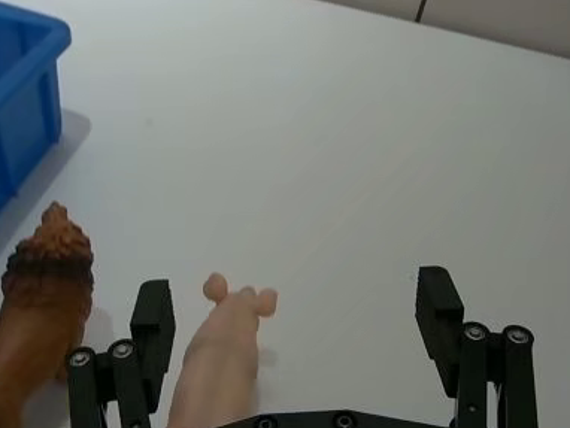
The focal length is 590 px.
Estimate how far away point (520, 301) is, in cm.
31.4
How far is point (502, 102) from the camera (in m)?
0.46
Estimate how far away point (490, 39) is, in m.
0.53
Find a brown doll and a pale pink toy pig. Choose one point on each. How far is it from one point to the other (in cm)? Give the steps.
Brown doll: pixel (47, 281), depth ≈ 21.3 cm
Pale pink toy pig: pixel (218, 370), depth ≈ 21.0 cm
Difference across the image ≈ 7.0 cm
Depth difference = 21.3 - 21.0 = 0.3 cm
Total distance = sqrt(difference across the image^2 + depth difference^2) = sqrt(7.0^2 + 0.3^2) = 7.0 cm
